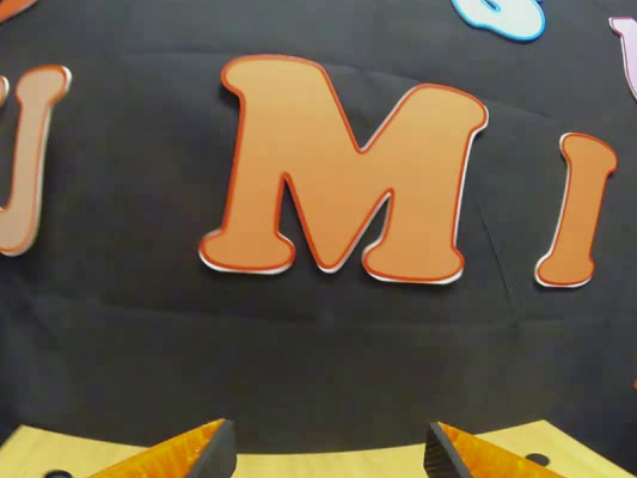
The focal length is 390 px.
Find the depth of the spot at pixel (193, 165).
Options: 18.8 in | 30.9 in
18.8 in
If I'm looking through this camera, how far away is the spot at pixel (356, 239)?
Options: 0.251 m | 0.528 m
0.528 m
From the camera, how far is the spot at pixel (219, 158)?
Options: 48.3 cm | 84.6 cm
48.3 cm
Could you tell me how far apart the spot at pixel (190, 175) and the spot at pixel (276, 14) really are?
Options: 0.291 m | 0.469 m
0.291 m
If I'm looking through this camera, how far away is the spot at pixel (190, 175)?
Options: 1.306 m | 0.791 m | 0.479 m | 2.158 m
0.479 m
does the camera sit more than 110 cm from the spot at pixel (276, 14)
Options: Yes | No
No
